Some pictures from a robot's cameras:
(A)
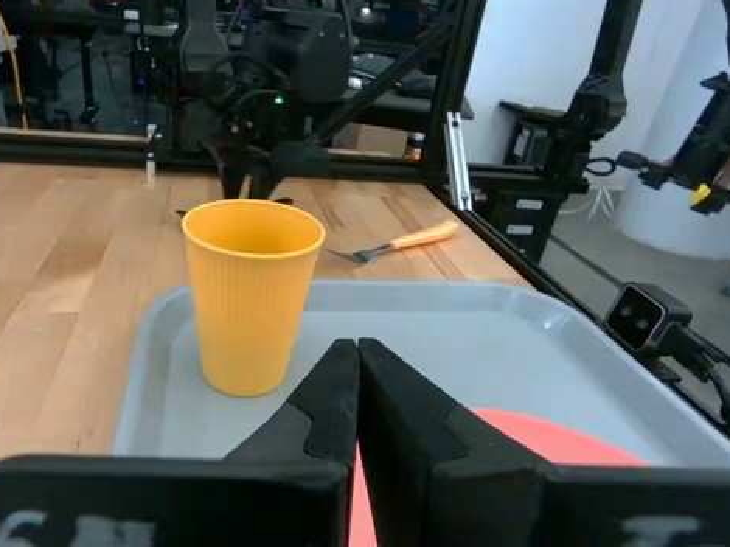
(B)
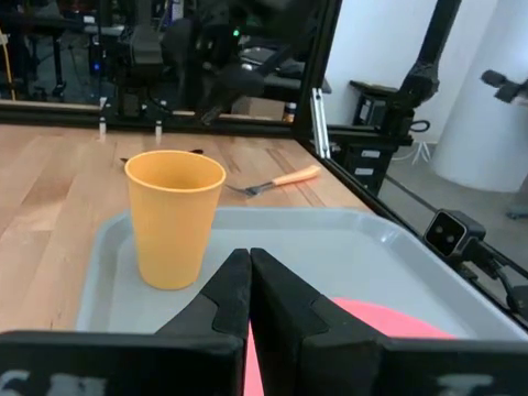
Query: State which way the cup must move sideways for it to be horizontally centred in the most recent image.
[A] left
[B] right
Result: B
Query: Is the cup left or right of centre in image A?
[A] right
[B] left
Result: B
